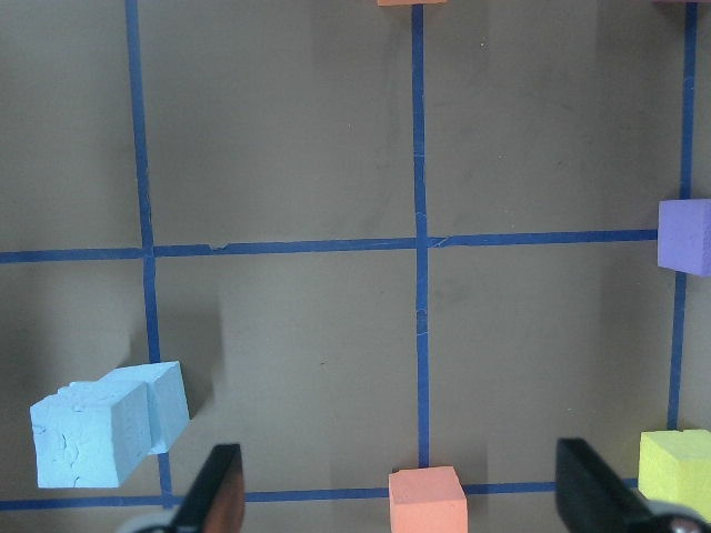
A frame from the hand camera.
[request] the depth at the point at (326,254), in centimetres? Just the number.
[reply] 46.3
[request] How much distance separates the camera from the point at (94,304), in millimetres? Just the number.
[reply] 467
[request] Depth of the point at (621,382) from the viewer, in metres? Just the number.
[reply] 0.482
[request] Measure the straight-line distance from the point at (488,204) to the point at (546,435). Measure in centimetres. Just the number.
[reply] 22.6
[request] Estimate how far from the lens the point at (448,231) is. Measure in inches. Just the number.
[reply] 18.2
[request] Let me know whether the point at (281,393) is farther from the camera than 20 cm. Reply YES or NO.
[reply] YES
